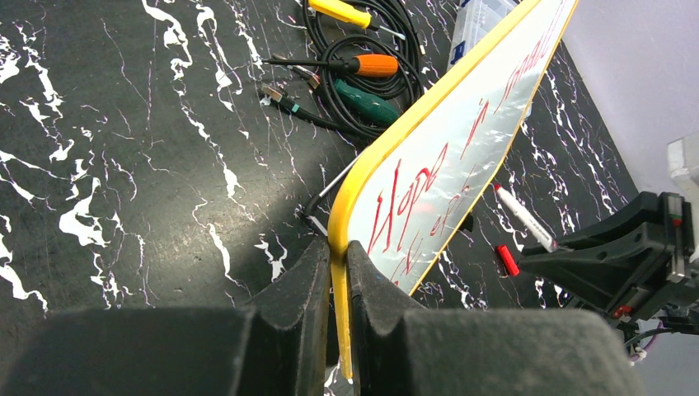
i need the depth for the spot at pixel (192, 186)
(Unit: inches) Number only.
13.0
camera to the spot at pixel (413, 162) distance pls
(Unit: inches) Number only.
6.2
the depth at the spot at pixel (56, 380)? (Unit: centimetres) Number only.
2.9
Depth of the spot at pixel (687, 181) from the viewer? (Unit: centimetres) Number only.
22.4
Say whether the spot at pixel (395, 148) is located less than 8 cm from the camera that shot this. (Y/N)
N.
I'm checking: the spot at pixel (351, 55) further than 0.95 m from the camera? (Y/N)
N.
